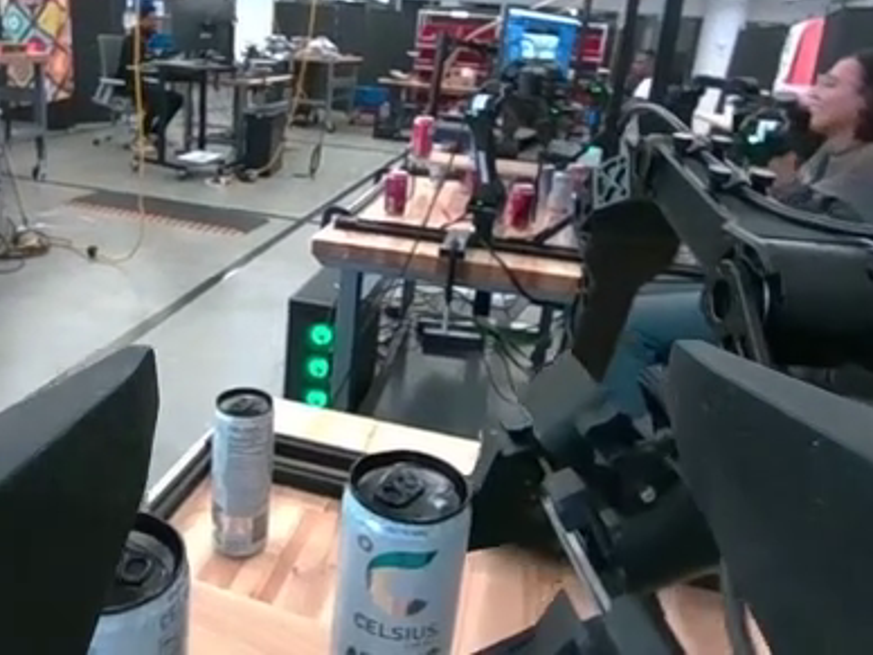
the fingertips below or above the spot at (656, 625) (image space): Above.
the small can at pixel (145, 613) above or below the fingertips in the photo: Below.
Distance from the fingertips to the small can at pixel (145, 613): 19 centimeters.
